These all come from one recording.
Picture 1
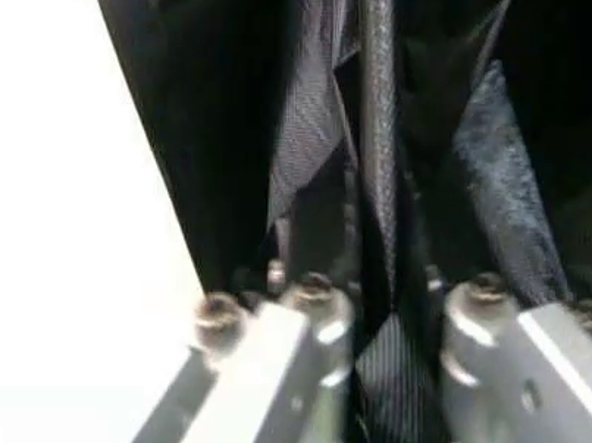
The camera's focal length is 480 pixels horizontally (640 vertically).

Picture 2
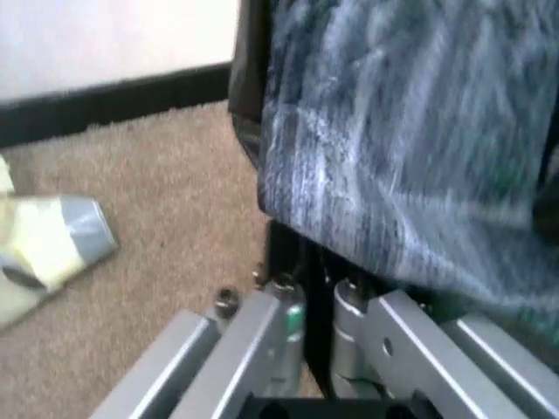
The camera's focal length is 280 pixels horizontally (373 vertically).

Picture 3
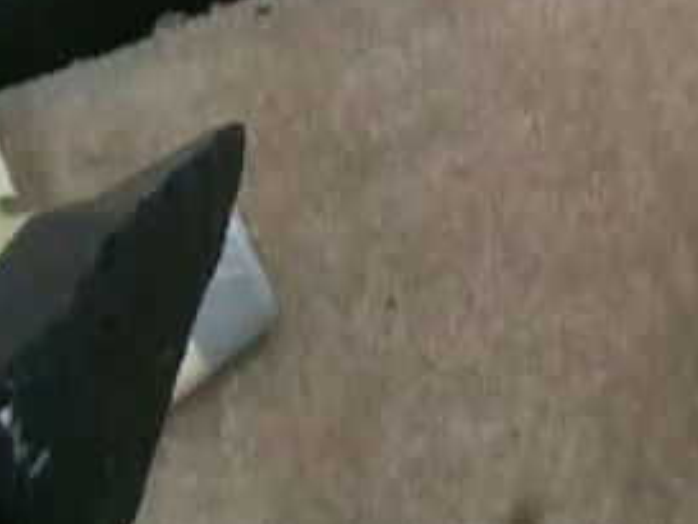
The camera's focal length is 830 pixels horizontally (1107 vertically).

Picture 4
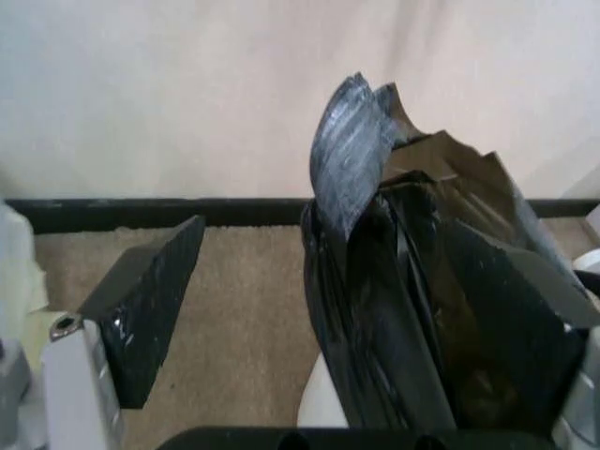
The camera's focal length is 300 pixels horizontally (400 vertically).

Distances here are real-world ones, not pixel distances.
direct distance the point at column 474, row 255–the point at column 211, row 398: 0.400 meters
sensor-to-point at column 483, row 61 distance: 0.476 meters
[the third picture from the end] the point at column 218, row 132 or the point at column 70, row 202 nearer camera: the point at column 70, row 202
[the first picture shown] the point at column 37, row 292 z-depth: 0.248 meters
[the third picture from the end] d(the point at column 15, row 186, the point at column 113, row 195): 0.129 meters
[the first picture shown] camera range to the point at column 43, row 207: 0.230 meters
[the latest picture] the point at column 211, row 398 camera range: 0.418 meters
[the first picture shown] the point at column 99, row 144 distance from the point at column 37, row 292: 0.070 meters
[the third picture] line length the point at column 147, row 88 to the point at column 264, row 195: 0.103 meters
